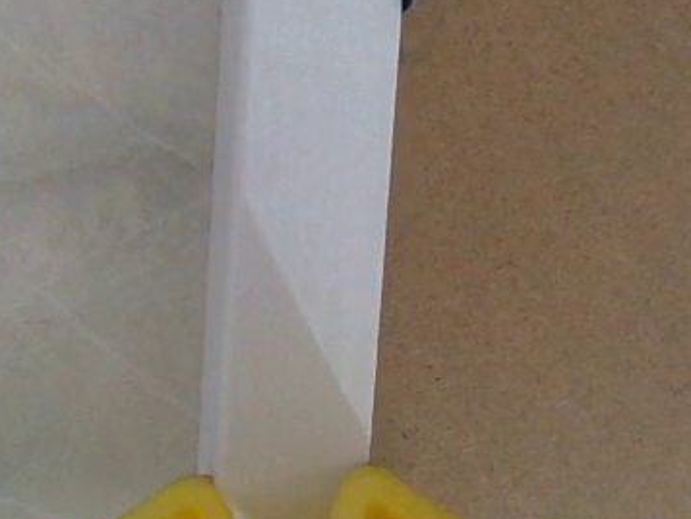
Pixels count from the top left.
> Find the depth of the spot at pixel [492, 22].
about 0.115 metres
> Please tell me the depth of the spot at pixel [484, 268] as seen from the camera.
about 0.120 metres
> I want to know how far the spot at pixel [299, 117] is from the camera.
about 0.090 metres
> Seen from the camera, which is farther off, the spot at pixel [397, 365] or the spot at pixel [213, 504]?
the spot at pixel [397, 365]
> In this picture, how far from the camera is the spot at pixel [109, 103]?
about 0.102 metres
